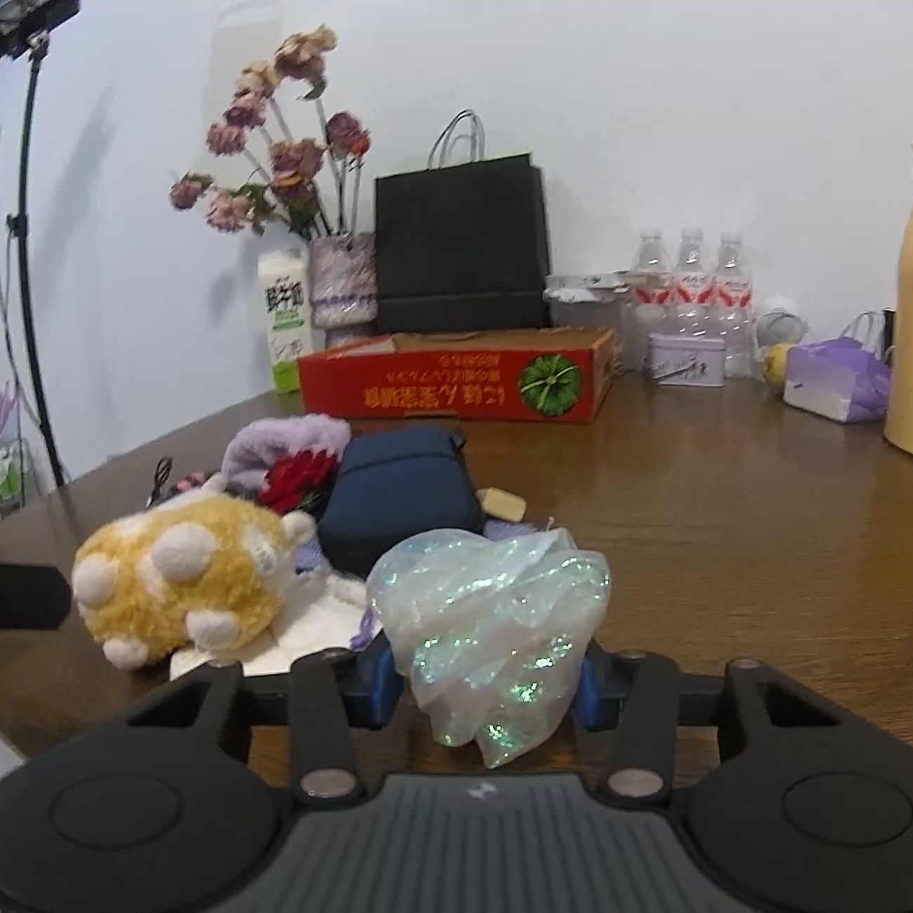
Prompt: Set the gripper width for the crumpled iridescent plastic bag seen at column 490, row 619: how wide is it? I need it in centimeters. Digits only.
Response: 5.0

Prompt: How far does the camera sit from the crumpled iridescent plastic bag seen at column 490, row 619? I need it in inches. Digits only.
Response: 4.2

